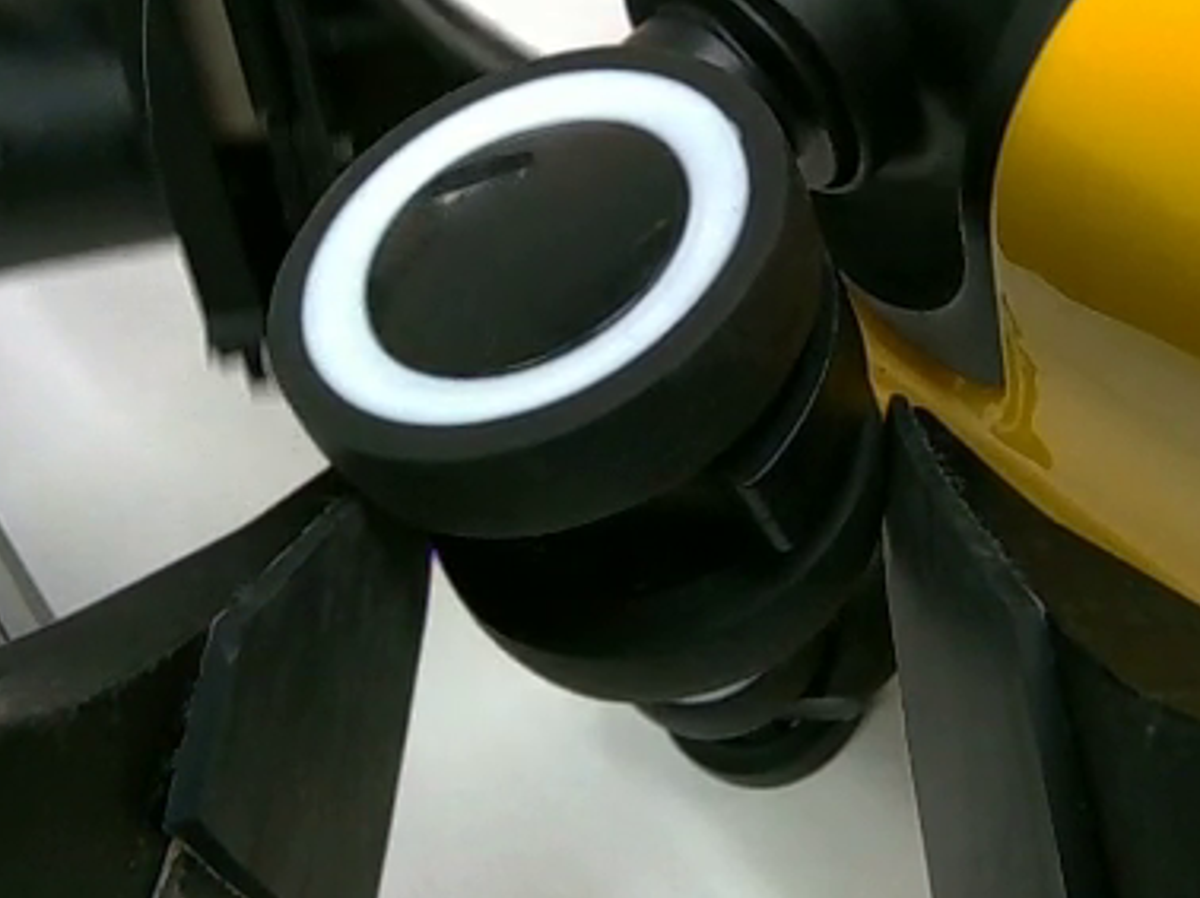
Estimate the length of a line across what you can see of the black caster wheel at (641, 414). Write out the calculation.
Real size ≈ 4.8 cm
Opposite edges: (453, 588), (820, 251)
Size in pixels = √((820 − 453)² + (588 − 251)²) = 498 px
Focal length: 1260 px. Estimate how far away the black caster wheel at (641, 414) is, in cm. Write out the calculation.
Depth = focal length × real size / size in pixels = 1260 × 4.8 / 498 = 12.1 cm
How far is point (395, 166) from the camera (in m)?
0.129
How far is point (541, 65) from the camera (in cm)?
13.3
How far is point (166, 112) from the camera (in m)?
0.206
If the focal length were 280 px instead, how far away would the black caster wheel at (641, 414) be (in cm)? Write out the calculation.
Depth = focal length × real size / size in pixels = 280 × 4.8 / 498 = 2.7 cm
